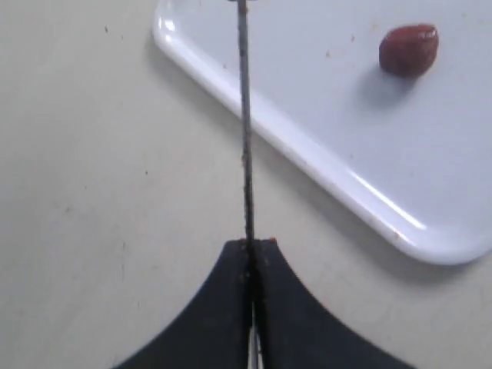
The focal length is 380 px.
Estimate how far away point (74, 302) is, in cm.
27.2
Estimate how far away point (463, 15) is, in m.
0.21
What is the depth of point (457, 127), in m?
0.20
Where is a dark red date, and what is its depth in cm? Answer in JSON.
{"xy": [409, 46], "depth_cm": 19.5}
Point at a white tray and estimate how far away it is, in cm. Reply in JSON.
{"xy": [400, 150], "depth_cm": 20.9}
